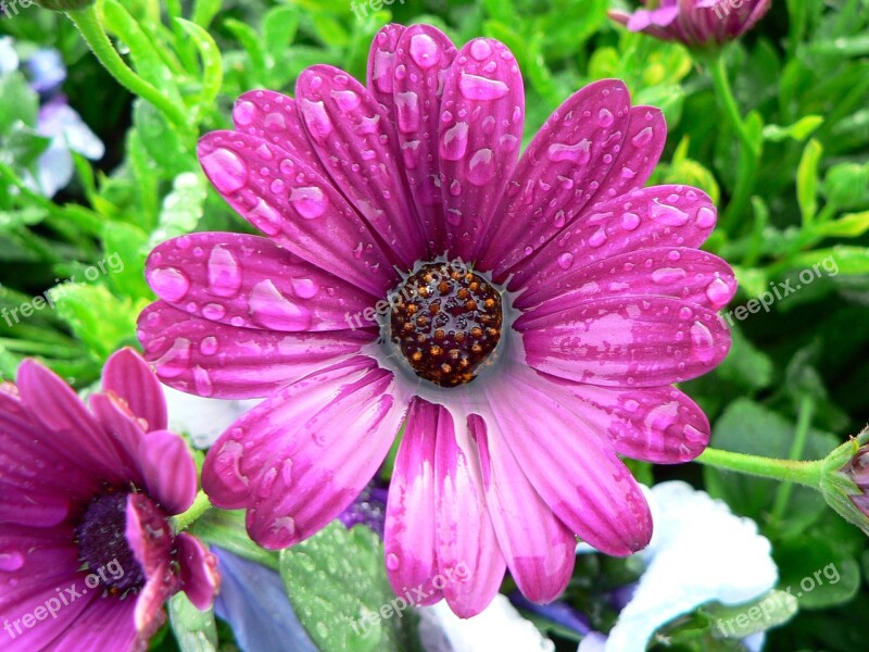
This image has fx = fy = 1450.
Judging from the image, the wet petal @ (235, 354) is about 2.2 cm long.
To grasp the dark flower center disc @ (446, 323), the gripper must open about 1.3 cm.
The width across the wet petal @ (235, 354) works out to 0.7 cm.
The camera is separated from the dark flower center disc @ (446, 323) by 17.1 cm.
